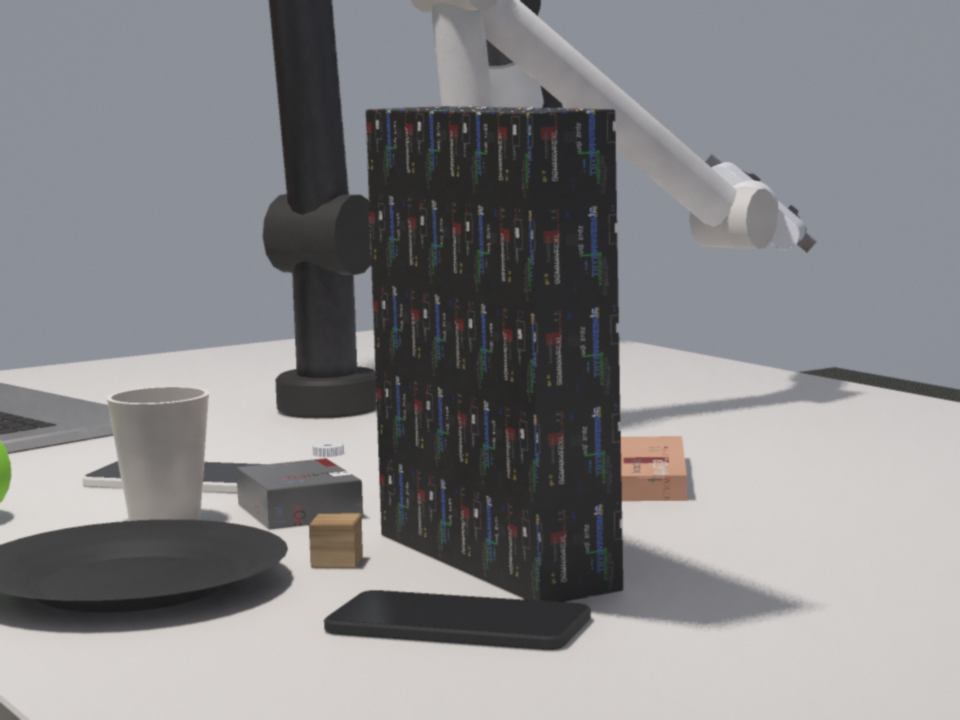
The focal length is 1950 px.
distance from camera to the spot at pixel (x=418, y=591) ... 1.2 meters
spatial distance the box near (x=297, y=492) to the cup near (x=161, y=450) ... 0.1 meters
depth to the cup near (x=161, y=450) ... 1.4 meters
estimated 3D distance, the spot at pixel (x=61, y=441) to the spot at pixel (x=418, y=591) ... 0.6 meters
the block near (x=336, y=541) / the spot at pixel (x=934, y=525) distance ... 0.4 meters
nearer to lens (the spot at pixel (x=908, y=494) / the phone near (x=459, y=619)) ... the phone near (x=459, y=619)
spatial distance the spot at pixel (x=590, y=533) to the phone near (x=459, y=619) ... 0.1 meters
